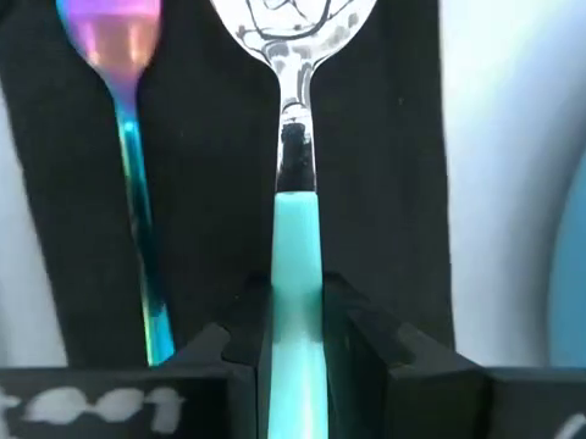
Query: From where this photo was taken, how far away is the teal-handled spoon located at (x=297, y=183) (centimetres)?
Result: 10.1 centimeters
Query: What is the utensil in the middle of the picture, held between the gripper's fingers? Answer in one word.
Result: Spoon
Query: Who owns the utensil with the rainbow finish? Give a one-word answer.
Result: Unknown
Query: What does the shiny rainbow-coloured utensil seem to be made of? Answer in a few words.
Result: Shiny metal
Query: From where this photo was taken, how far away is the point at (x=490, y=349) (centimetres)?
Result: 16.0 centimeters
